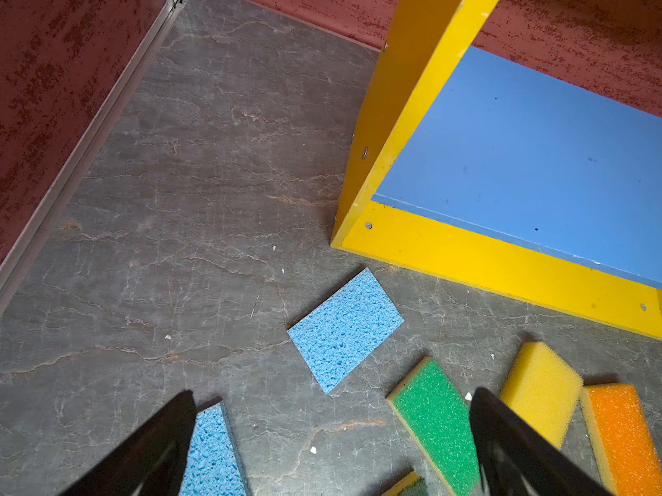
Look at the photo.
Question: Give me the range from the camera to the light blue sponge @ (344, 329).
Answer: 32.2 cm

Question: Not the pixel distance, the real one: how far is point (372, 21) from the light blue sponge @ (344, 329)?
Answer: 46.9 cm

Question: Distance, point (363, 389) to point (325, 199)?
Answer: 22.5 cm

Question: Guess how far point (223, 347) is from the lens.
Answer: 30.5 cm

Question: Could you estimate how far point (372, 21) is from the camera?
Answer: 46.5 cm

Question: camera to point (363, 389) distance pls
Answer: 32.0 cm

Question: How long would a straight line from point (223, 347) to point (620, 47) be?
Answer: 67.7 cm

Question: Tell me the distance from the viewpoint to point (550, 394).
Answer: 33.2 cm

